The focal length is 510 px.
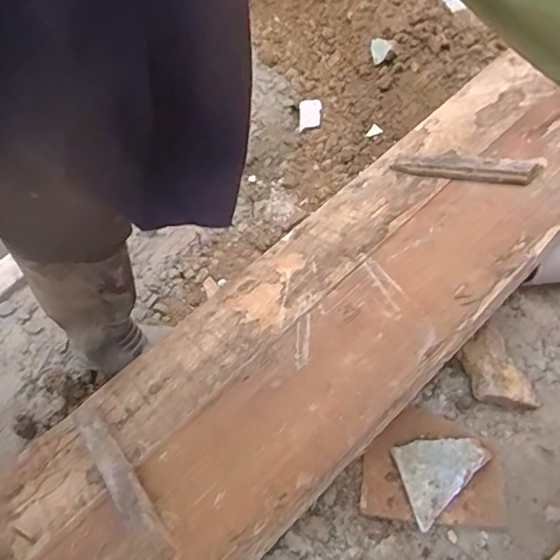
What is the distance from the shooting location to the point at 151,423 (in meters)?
0.66

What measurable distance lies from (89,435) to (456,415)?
1.493 ft

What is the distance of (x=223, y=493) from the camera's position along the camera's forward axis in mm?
536

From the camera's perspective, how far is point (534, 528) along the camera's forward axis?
20.77 inches

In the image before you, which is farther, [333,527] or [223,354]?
[223,354]

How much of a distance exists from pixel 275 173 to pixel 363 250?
52.0 cm

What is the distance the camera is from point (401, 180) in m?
0.83

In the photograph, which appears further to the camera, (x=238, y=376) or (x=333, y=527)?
(x=238, y=376)

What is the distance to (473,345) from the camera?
0.61 m

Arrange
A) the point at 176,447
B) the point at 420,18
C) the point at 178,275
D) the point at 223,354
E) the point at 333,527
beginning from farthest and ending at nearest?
the point at 420,18 → the point at 178,275 → the point at 223,354 → the point at 176,447 → the point at 333,527

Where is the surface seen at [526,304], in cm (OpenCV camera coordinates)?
(32.5, 3.3, 67.6)

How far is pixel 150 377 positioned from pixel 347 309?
0.29 m

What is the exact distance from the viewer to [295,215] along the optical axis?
44.20 inches

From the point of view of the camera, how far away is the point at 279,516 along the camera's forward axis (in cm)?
48.6

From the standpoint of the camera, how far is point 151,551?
50.9 cm

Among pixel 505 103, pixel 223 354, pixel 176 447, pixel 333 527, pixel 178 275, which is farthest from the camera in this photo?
pixel 178 275

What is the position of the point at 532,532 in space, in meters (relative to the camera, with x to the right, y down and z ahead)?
(0.258, 0.259, 0.525)

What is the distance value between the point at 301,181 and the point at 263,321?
0.55m

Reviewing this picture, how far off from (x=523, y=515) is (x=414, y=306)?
0.25 metres

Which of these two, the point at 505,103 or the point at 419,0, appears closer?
the point at 505,103

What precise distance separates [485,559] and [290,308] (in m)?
0.36

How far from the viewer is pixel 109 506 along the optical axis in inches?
23.13

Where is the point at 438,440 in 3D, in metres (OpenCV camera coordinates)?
(0.174, 0.176, 0.564)
